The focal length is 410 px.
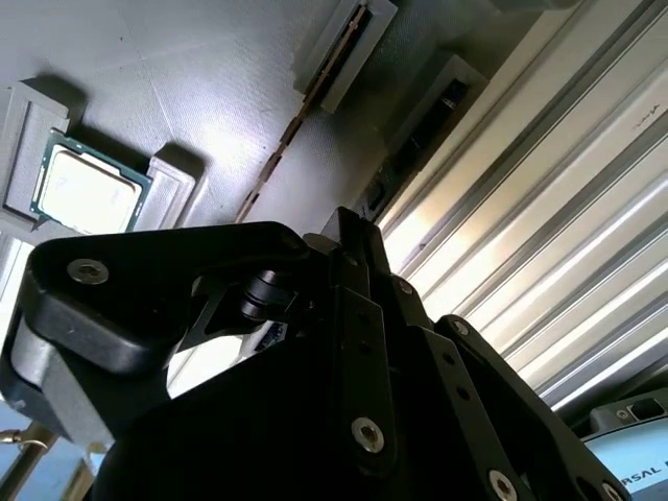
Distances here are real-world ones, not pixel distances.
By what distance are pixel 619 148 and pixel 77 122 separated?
21.1cm

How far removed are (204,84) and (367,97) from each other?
0.059m

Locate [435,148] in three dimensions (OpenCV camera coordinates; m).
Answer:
(0.035, -0.035, 0.141)

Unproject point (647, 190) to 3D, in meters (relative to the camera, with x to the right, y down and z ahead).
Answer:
(0.135, -0.026, 0.175)

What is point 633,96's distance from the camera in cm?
15.6

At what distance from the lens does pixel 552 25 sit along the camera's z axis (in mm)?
143

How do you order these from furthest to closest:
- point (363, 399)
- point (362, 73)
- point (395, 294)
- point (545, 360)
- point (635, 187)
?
point (545, 360)
point (635, 187)
point (362, 73)
point (395, 294)
point (363, 399)

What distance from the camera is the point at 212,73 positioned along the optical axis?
14.5 cm

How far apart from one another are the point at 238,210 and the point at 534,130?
4.83 inches

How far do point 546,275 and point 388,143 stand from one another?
103mm

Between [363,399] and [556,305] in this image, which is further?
[556,305]

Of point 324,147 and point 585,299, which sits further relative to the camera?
point 585,299

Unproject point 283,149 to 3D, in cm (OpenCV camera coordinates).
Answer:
(-1.9, -3.8, 15.9)

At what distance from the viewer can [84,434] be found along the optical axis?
0.066 m

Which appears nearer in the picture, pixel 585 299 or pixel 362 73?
pixel 362 73

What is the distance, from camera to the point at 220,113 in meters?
0.152

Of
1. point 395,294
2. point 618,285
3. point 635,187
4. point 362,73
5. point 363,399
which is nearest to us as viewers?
point 363,399

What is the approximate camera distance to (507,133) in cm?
16.2

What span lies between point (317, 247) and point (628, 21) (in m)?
0.136

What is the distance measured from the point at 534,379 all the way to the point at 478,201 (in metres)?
0.120

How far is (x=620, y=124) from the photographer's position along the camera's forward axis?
0.528 ft

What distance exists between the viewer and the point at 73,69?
0.143 metres

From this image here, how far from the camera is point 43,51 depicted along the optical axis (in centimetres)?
14.0
